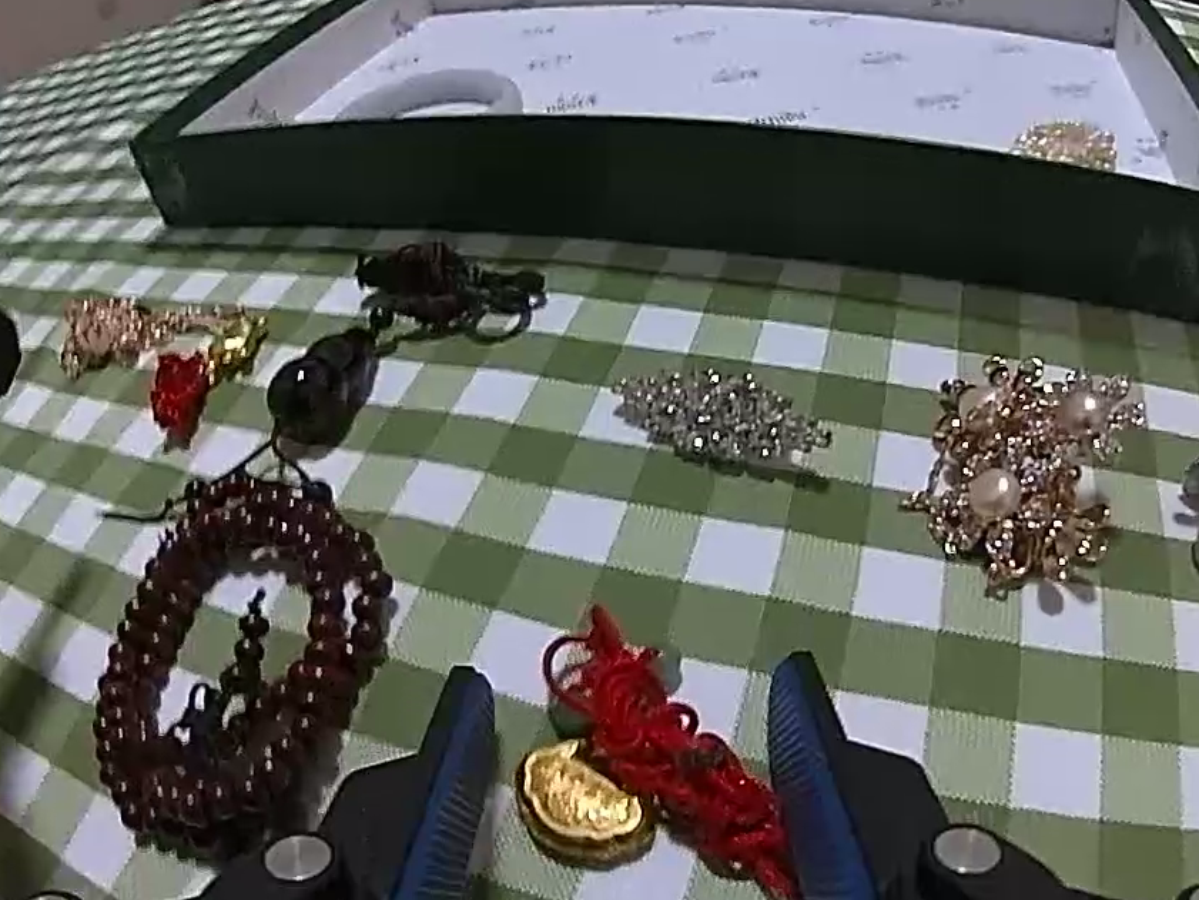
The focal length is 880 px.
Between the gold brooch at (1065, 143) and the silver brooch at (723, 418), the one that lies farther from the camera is the gold brooch.
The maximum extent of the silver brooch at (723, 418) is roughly 0.043 meters.
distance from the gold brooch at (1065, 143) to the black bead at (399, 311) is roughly 0.181 meters
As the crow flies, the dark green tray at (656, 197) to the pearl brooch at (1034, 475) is 0.112 meters.
